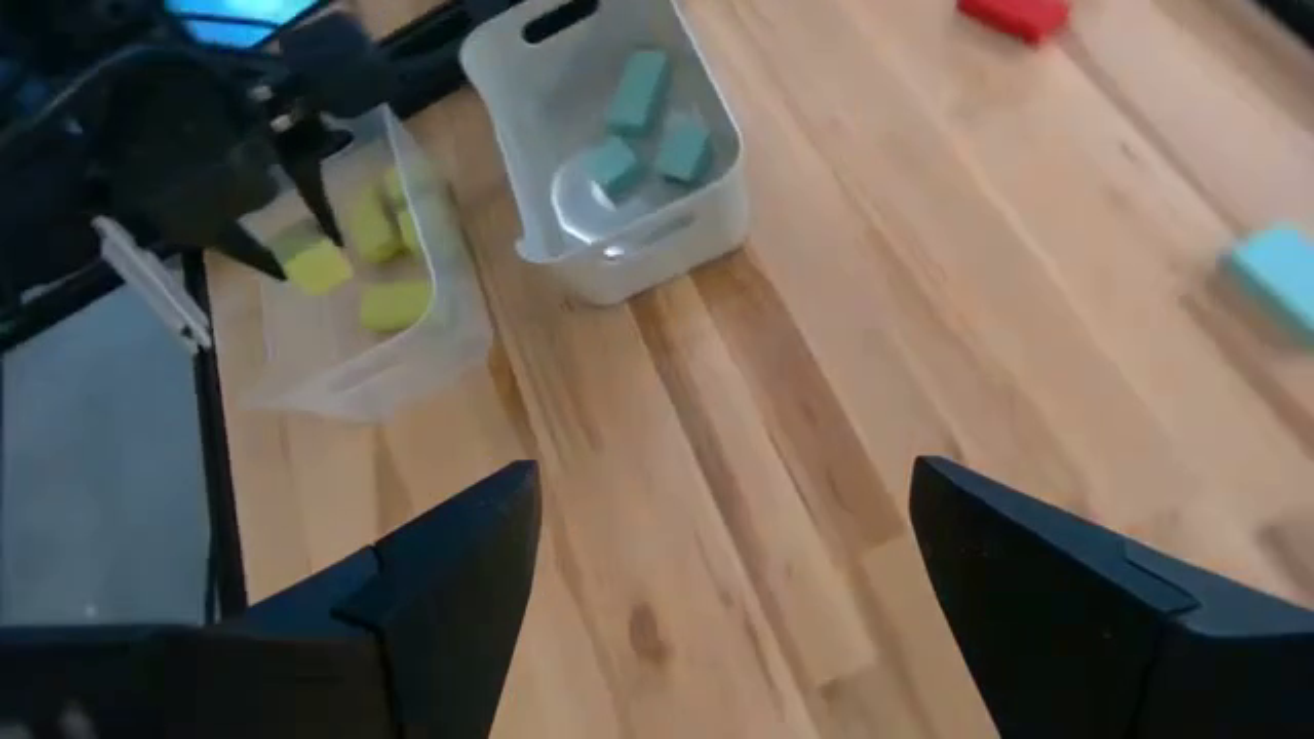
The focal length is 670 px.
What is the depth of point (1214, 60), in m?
0.381
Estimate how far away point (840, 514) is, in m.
0.361
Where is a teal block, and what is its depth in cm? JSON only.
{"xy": [645, 79], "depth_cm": 46.5}
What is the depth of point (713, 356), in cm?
41.0
